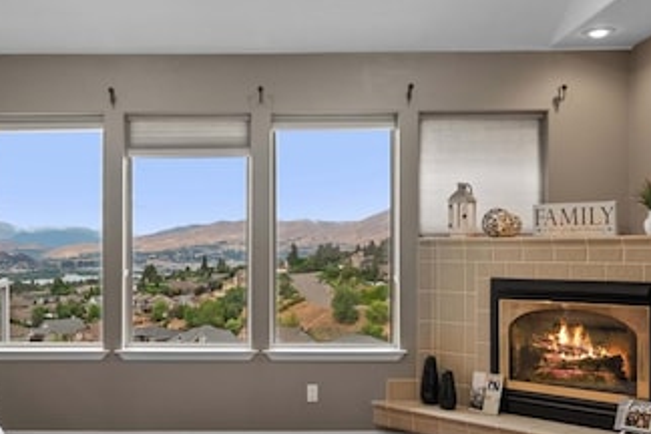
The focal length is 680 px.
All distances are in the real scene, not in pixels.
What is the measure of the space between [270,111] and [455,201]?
140cm

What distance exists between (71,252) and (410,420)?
2.60m

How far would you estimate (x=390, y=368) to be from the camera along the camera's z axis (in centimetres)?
464

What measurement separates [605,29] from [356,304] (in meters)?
2.35

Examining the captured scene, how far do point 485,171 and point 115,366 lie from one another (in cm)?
289

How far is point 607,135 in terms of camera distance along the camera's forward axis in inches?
187

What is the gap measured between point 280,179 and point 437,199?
1099 mm

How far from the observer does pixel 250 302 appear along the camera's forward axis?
465 centimetres

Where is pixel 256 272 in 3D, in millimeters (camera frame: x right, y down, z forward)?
(-489, 385, 4652)

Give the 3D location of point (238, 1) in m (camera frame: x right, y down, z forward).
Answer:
(-0.54, -1.30, 4.09)

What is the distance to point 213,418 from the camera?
4.55 metres

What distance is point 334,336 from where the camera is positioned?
187 inches

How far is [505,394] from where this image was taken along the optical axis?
4.36 m

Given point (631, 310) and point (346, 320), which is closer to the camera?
point (631, 310)

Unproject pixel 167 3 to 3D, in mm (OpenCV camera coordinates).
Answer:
(-968, -1301, 4086)

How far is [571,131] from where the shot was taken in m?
4.72

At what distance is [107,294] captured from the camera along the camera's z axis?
15.0ft

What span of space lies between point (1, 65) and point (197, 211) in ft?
5.54

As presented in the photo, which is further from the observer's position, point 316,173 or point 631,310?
point 316,173

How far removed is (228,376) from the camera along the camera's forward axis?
4.58 metres
